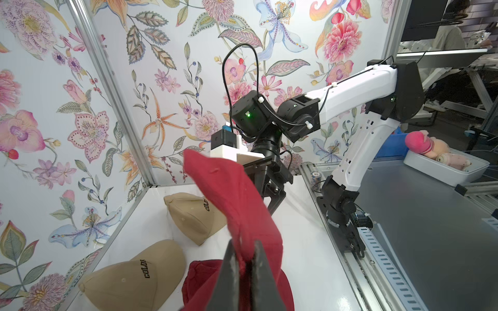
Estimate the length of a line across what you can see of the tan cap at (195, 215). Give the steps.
Actual size ≈ 17.3 cm
Edge pixels: (177, 193), (212, 234)
Size in pixels = √((212 - 177)² + (234 - 193)²) = 54 px
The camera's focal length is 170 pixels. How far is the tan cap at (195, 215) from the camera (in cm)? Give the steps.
Depth = focal length · actual size / size in pixels = 170 · 17.3 / 54 = 54.5 cm
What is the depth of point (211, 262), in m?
0.370
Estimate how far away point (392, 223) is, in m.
0.542
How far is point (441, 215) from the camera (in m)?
0.548
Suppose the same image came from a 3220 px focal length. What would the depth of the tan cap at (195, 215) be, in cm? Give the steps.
Depth = focal length · actual size / size in pixels = 3220 · 17.3 / 54 = 1031.6 cm
